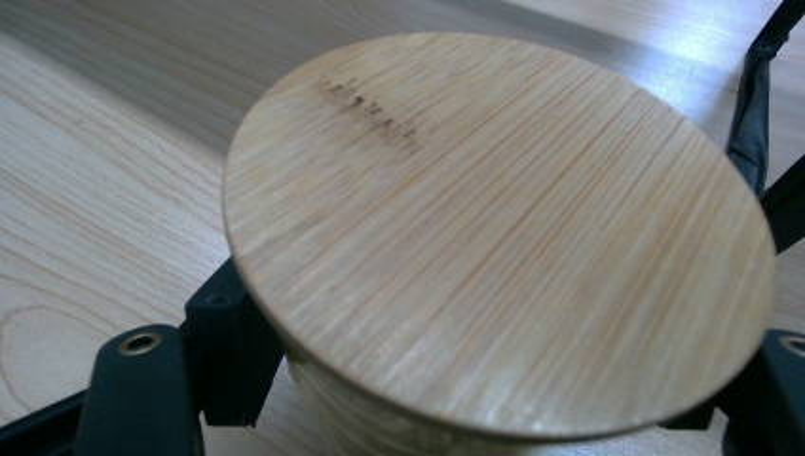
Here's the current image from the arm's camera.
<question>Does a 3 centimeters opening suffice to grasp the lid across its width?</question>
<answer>no</answer>
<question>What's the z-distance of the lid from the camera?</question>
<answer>4.4 centimeters</answer>
